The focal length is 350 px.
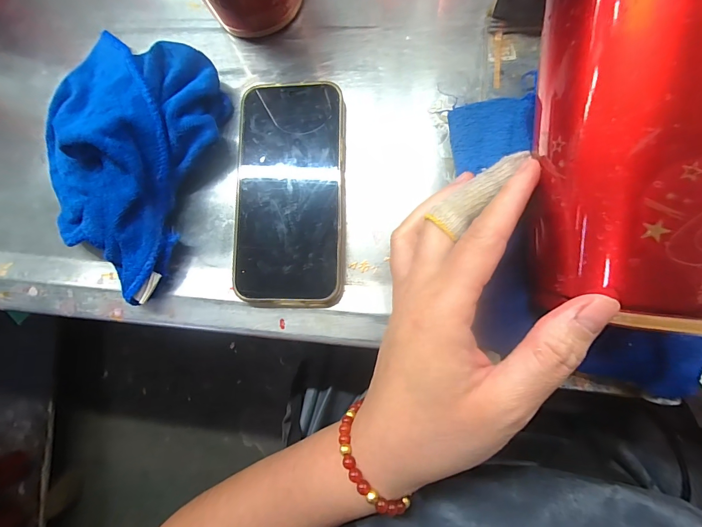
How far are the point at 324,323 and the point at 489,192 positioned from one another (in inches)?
5.35

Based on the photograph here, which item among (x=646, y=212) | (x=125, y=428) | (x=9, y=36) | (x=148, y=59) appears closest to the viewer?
(x=646, y=212)

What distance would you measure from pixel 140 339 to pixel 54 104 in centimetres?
87.1

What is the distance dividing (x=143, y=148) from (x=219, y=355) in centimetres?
83.4

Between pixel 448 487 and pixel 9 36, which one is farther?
pixel 9 36

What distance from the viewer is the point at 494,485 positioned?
0.192 metres

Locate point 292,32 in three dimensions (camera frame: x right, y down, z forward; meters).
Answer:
(-0.045, -0.178, 0.268)

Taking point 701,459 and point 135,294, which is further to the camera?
point 701,459

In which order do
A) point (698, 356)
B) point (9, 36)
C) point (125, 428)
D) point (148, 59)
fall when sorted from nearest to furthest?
point (698, 356)
point (148, 59)
point (9, 36)
point (125, 428)

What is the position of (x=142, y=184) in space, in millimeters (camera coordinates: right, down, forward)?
(-140, -53, 233)

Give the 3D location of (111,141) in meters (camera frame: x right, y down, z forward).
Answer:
(-0.149, -0.076, 0.216)

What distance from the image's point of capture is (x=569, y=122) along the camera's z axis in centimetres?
15.3

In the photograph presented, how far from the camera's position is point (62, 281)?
27.2 centimetres

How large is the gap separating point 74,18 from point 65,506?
3.600 ft

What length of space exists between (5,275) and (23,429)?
86.7 centimetres

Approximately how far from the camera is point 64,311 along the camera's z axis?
0.267 meters

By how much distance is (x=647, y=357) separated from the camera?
18.0 centimetres

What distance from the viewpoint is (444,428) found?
0.475 feet

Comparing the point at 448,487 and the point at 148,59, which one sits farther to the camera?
the point at 148,59

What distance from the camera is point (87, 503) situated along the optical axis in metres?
0.885

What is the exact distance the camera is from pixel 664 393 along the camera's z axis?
18.0cm

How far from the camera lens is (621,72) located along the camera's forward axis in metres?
0.139

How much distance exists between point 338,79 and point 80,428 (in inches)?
43.76
